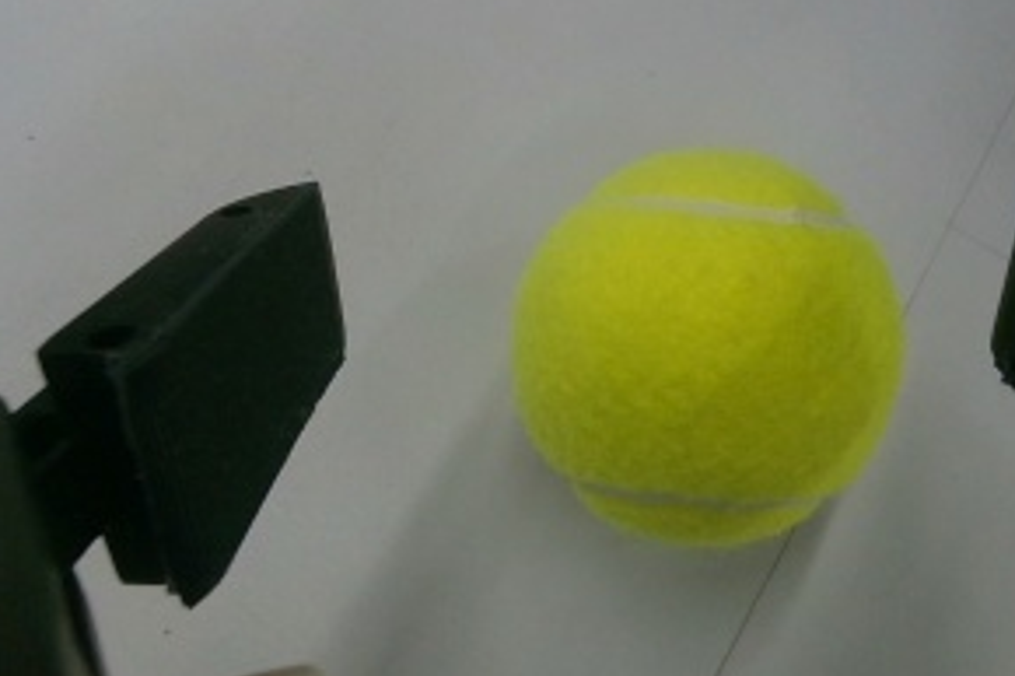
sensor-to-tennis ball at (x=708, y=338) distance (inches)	4.0
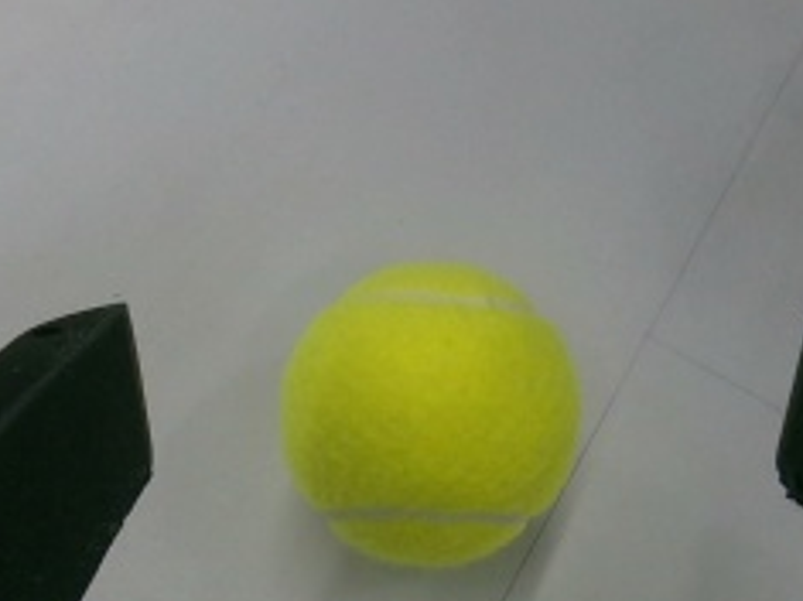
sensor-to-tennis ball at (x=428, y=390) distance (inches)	5.4
